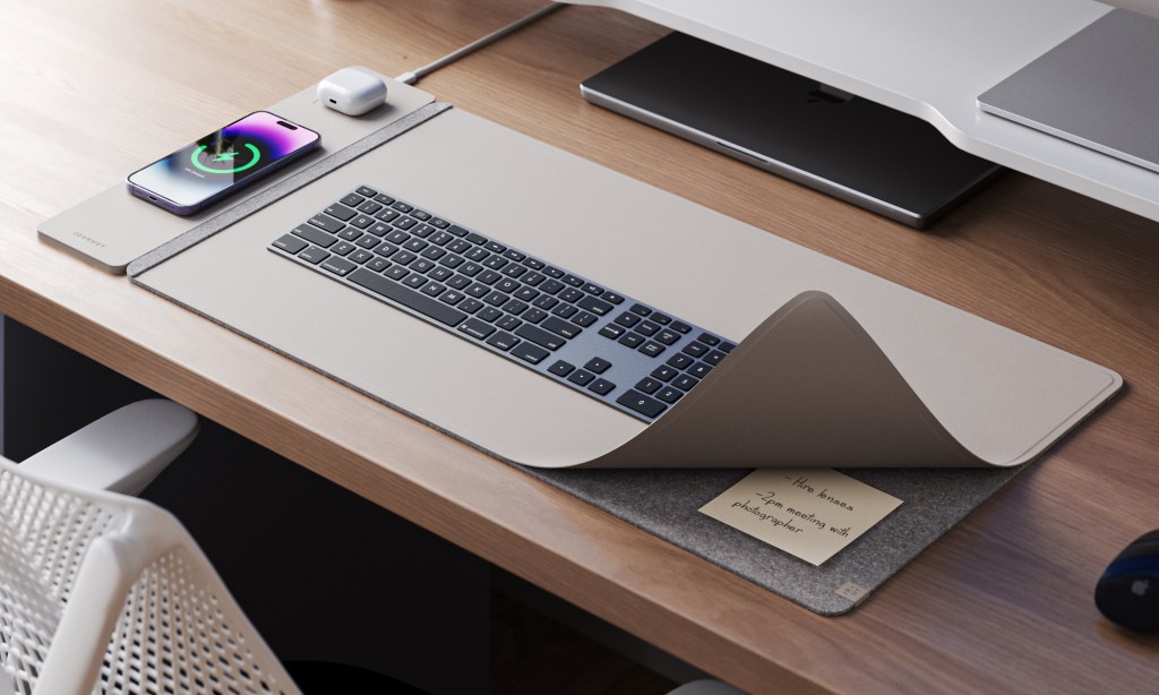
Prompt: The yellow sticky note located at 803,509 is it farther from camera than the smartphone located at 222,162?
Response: Nope.

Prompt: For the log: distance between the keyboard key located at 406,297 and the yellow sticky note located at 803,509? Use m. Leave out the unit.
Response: 0.326

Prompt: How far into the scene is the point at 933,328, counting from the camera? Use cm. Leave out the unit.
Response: 151.4

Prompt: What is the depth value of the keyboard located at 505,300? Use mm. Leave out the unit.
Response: 1526

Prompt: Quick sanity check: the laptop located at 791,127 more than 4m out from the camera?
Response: Nope.

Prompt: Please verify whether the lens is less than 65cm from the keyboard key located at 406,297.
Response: Nope.

